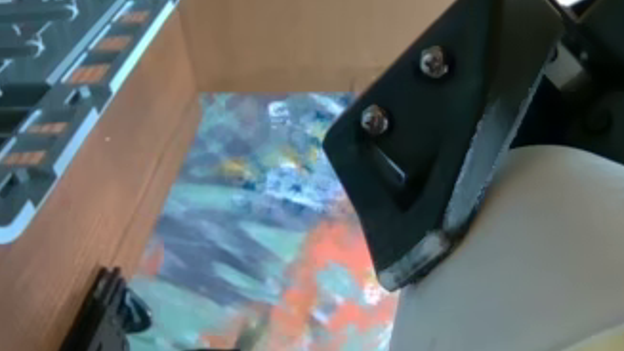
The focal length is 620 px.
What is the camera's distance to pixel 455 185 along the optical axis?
0.345ft

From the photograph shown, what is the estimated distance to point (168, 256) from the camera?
0.989 metres

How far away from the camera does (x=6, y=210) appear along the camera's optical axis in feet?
1.081

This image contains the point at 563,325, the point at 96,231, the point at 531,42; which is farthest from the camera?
the point at 96,231

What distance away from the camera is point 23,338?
49.3 cm

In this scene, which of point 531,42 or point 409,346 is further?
point 531,42

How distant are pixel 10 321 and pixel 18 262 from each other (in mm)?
44

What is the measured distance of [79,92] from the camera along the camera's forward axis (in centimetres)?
45.5

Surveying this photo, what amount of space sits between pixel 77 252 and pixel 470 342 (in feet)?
1.817

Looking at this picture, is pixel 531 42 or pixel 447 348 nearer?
pixel 447 348

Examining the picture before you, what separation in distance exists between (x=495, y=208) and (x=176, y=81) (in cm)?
77.4

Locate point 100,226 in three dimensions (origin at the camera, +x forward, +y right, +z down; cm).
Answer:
(62.1, -20.2, 4.9)

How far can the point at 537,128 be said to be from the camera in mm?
158

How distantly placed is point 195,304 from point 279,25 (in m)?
0.448

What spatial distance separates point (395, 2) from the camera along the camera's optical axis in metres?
0.871

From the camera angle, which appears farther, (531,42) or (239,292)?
(239,292)

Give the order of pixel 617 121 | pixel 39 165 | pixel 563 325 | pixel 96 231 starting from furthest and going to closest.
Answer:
pixel 96 231 → pixel 39 165 → pixel 617 121 → pixel 563 325

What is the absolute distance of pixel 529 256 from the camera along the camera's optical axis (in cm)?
8.1

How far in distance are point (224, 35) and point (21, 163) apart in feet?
1.891

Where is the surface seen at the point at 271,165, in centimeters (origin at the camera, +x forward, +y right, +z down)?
(100.5, -6.1, -1.6)

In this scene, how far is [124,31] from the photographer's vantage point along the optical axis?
0.510 metres

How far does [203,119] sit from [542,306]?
93.7cm

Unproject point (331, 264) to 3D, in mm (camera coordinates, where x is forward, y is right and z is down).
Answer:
(1012, 34, 145)
